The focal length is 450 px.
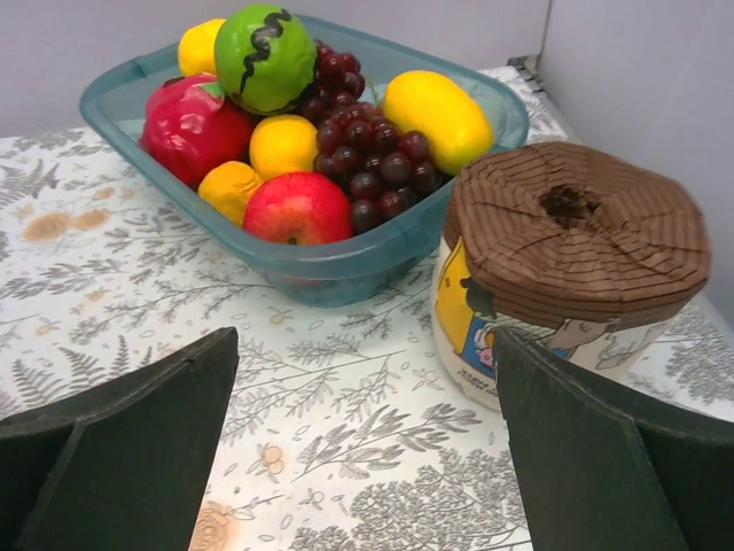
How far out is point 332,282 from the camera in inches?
11.59

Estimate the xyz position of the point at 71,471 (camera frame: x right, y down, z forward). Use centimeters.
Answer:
(-4.4, 2.8, 6.6)

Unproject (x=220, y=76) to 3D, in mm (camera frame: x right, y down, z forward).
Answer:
(-117, -163, 357)

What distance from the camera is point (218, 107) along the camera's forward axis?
0.366 meters

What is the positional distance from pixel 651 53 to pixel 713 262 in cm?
18.2

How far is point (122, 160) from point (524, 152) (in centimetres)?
42.4

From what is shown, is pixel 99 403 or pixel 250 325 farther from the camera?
pixel 250 325

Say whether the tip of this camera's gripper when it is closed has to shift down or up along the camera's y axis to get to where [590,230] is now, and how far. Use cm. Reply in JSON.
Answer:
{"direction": "up", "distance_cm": 4.3}

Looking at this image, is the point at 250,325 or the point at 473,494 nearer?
the point at 473,494

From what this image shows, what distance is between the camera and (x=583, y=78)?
474 mm

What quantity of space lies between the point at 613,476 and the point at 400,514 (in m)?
0.184

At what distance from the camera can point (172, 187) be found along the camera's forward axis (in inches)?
11.58

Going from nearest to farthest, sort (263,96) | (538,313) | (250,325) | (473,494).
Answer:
(538,313) < (473,494) < (250,325) < (263,96)

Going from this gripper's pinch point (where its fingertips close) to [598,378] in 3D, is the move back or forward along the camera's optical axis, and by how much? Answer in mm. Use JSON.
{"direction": "back", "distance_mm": 45}

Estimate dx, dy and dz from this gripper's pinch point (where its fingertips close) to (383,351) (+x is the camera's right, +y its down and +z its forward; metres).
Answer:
(0.012, 0.028, 0.150)

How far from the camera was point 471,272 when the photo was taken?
19.4 centimetres

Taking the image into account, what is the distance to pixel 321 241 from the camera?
293 millimetres

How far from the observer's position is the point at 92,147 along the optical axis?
0.497 metres

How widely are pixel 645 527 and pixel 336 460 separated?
207mm

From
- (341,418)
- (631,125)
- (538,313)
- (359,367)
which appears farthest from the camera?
(631,125)

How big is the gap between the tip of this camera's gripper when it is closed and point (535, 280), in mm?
76

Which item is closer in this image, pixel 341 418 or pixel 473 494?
pixel 473 494

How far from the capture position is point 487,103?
0.341 meters

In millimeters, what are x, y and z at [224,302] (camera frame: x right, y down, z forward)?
(-107, 16, 337)

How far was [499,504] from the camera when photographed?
0.234m

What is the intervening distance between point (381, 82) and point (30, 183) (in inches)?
14.70
